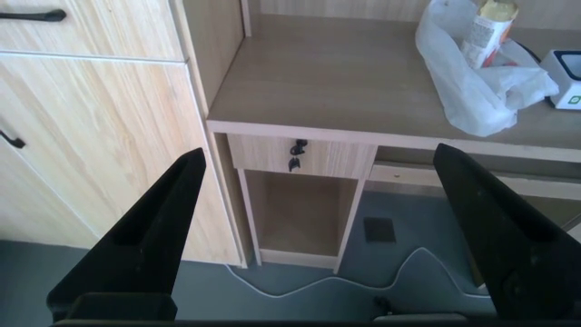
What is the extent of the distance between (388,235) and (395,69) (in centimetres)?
69.5

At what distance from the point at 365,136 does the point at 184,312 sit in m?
0.847

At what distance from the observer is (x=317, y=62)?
0.671m

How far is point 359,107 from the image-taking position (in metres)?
0.572

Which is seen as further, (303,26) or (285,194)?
(285,194)

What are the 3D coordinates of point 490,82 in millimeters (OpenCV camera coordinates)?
(322, -146, 477)

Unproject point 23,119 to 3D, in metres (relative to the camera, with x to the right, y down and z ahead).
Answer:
(-0.517, -0.103, 0.570)

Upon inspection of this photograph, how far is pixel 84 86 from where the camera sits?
1.642 feet

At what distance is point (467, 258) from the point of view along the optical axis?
3.615 ft

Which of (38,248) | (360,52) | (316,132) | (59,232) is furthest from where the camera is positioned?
(38,248)

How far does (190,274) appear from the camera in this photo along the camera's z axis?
1.057 meters

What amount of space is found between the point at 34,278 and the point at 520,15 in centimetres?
170.7

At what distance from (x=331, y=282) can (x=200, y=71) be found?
83.5cm

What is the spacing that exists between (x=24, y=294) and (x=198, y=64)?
1.089 m

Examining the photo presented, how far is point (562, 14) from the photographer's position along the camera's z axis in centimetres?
76.2

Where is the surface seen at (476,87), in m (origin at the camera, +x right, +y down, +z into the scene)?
(0.309, -0.141, 0.493)

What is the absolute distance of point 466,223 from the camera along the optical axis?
0.356 ft

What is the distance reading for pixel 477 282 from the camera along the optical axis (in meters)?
1.041

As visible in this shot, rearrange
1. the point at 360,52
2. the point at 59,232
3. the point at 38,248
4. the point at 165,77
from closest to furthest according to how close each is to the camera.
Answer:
the point at 165,77 < the point at 360,52 < the point at 59,232 < the point at 38,248

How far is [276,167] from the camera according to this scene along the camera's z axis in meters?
0.633

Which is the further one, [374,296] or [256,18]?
[374,296]

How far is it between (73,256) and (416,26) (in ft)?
4.468

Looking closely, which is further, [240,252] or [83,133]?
[240,252]
